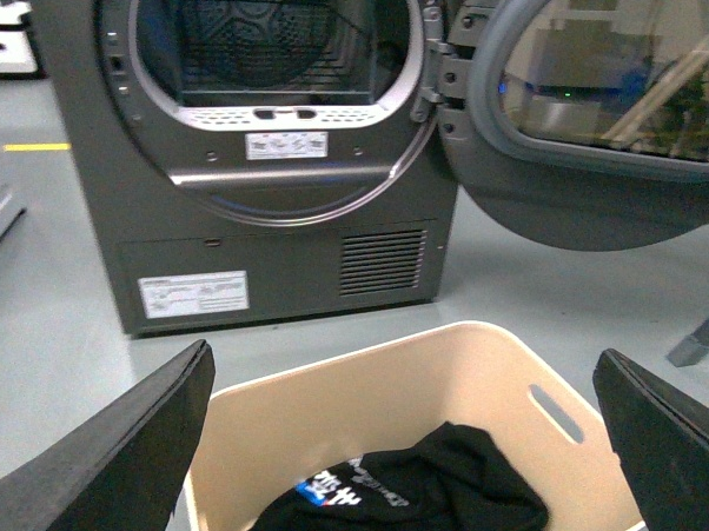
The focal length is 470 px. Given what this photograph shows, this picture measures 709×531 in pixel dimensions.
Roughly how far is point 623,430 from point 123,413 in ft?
0.294

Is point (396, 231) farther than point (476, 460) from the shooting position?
Yes

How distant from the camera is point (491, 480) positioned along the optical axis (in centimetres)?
49.1

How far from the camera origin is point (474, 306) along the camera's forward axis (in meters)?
1.010

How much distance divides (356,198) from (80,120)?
1.414 ft

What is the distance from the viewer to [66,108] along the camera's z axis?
65.3 cm

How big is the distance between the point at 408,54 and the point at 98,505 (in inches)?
31.91

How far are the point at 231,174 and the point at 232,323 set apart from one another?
0.286m

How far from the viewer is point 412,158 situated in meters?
0.810

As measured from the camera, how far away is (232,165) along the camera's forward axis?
75.3cm

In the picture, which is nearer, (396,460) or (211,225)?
(396,460)

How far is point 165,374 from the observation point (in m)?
0.084

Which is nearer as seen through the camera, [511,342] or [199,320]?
[511,342]

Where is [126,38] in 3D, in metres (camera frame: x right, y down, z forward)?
(-0.307, -0.306, 0.634)

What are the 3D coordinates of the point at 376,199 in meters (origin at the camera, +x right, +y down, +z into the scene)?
(0.038, -0.115, 0.829)

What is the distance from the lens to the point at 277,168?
0.771 m

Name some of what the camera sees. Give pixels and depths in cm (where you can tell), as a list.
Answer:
- beige hamper (369, 389)
- black garment (417, 502): 49.0 cm

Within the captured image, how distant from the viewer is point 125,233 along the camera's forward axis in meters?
0.753
